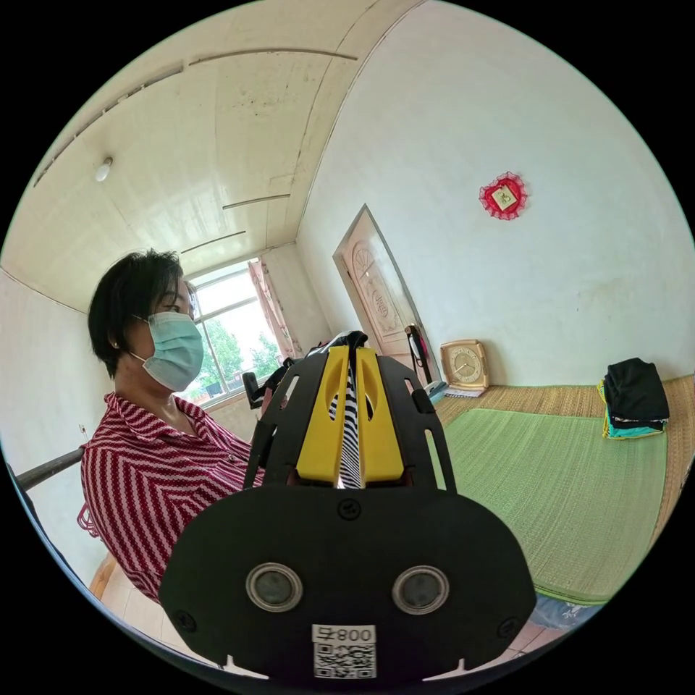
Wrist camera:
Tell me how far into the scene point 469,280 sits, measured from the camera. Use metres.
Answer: 1.135 metres
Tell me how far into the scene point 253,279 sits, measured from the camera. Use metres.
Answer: 3.191 metres
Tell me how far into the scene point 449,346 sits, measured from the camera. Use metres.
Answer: 1.428 metres
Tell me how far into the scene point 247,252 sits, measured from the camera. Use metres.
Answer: 3.201 metres
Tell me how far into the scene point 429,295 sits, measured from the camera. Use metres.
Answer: 1.498 metres
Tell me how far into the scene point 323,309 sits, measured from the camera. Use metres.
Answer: 3.572 metres
